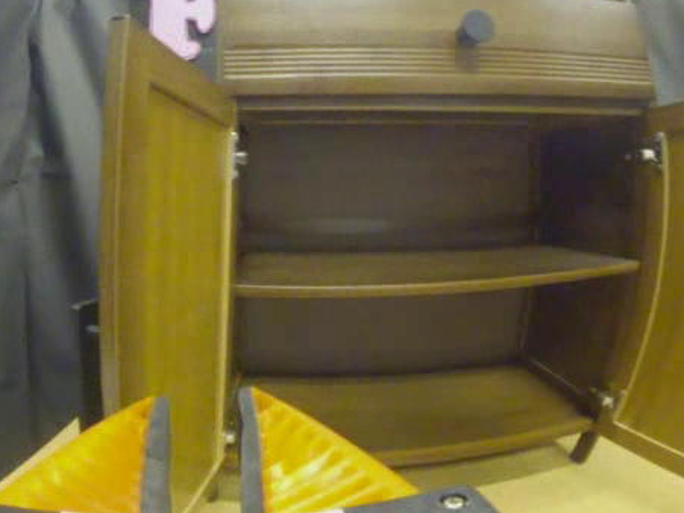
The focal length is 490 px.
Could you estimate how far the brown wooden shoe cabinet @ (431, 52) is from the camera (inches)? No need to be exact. 18 inches
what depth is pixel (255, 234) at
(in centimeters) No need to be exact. 79 centimeters
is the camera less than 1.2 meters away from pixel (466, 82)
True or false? true
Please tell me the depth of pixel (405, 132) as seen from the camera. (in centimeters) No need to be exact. 81 centimeters
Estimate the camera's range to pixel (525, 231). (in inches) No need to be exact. 34 inches
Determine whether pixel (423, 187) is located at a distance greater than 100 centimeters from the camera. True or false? false
